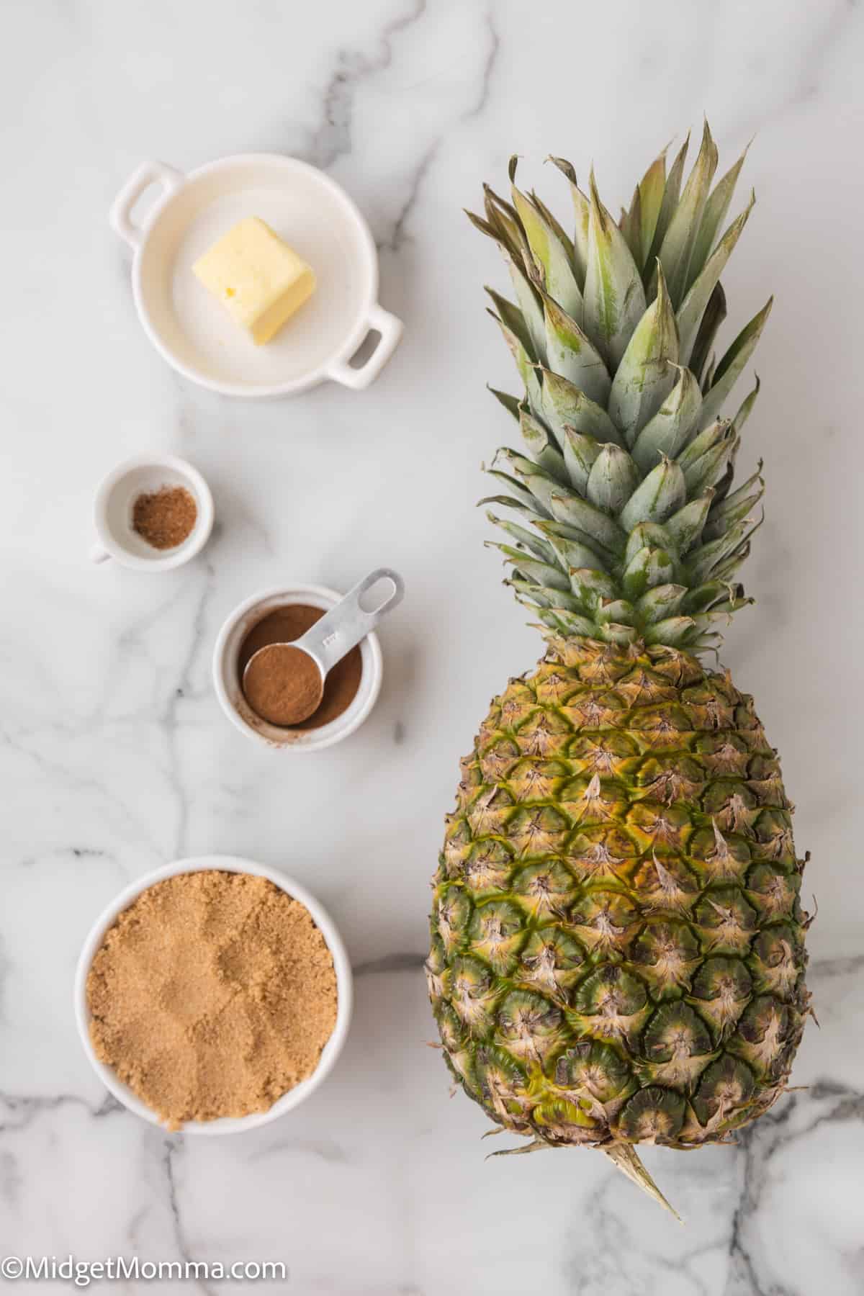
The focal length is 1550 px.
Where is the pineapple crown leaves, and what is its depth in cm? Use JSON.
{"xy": [623, 406], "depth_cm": 47.2}
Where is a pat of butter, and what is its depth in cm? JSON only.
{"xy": [255, 278], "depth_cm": 57.6}
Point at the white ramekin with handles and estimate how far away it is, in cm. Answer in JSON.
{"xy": [207, 319], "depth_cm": 60.4}
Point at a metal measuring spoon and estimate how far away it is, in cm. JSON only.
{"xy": [314, 654], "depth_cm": 57.4}
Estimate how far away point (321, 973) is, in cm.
55.9
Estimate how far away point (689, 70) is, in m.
0.591
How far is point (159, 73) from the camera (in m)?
0.603
